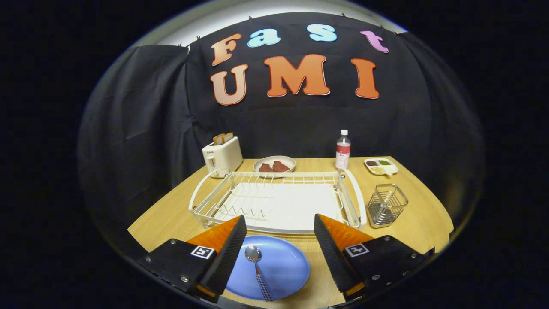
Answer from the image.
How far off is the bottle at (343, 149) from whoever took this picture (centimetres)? approx. 51.9 centimetres
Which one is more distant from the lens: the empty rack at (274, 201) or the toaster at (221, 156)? the toaster
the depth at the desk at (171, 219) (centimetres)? approx. 32.7 centimetres
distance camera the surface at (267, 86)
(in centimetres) approx. 70.2 centimetres
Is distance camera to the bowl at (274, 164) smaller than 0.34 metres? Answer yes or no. no
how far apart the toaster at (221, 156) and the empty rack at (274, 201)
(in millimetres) approx. 317 millimetres
